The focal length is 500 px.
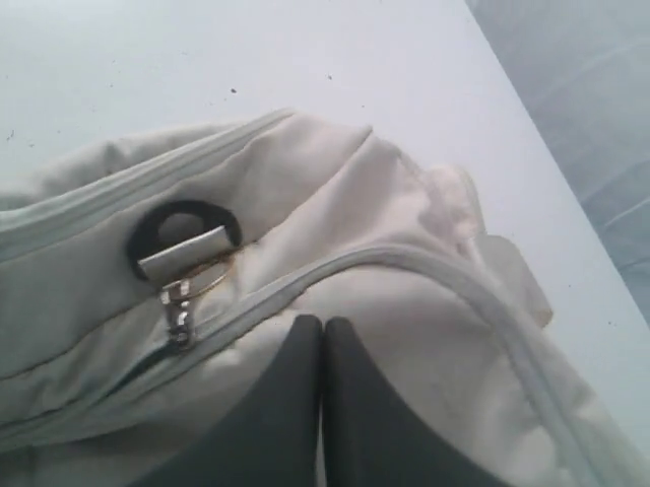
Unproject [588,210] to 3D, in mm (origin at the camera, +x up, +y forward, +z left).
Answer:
(13, 542, -284)

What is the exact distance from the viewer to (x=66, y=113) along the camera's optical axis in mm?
374

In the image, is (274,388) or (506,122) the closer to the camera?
(274,388)

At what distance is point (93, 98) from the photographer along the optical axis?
15.12 inches

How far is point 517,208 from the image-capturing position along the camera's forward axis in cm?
43.9

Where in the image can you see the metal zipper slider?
(180, 309)

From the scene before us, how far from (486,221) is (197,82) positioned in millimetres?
268

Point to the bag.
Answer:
(426, 303)

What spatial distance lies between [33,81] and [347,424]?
40.0cm

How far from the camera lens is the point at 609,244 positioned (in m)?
0.53

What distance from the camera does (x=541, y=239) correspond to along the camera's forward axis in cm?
43.1

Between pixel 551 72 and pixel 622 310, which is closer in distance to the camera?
pixel 622 310

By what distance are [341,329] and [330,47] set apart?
40.0 centimetres

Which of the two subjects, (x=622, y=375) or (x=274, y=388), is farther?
(x=622, y=375)

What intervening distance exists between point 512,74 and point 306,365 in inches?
22.90

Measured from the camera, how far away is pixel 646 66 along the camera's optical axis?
17.99 inches

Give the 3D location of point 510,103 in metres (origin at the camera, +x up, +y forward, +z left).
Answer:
(0.116, 0.493, -0.182)

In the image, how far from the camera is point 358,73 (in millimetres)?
461

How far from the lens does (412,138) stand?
1.457ft
